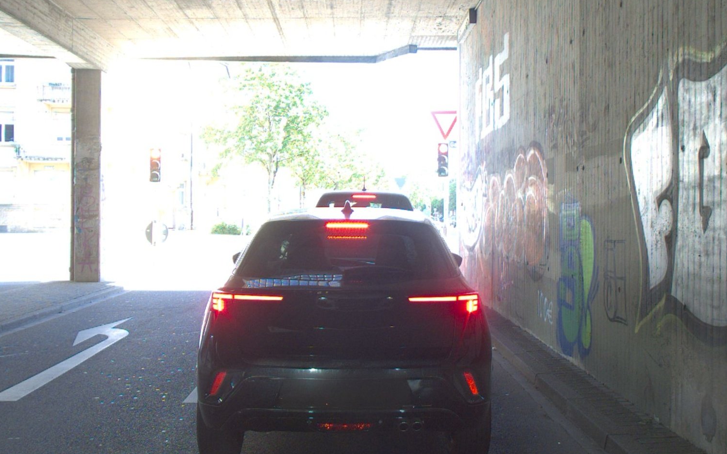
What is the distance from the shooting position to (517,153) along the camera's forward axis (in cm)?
1031

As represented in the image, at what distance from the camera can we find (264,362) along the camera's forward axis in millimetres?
4311

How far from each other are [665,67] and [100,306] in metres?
9.62

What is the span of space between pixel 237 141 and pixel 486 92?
46419mm

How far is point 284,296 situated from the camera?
4285 millimetres

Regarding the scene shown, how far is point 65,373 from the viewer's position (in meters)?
7.42

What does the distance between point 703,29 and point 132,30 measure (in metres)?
12.0

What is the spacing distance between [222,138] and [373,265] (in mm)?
52493

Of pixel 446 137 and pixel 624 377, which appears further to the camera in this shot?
pixel 446 137

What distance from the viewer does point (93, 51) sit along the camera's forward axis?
48.8 ft

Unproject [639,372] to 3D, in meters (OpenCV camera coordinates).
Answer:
(2.12, 1.06, 5.95)

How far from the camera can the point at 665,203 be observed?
5.48 metres

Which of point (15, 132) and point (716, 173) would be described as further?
point (15, 132)

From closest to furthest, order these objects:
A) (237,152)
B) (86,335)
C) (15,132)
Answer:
(86,335)
(15,132)
(237,152)

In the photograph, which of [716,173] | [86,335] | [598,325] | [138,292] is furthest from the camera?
[138,292]

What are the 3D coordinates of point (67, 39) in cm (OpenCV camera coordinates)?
(-510, -308, 1349)

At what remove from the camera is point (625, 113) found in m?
6.24

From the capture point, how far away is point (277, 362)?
14.6 feet

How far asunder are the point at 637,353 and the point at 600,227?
125 centimetres

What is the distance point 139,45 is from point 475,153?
286 inches

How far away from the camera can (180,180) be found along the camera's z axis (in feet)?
193

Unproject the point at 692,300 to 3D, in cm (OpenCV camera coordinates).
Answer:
(215, 46, 504)

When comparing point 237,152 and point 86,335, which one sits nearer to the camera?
point 86,335
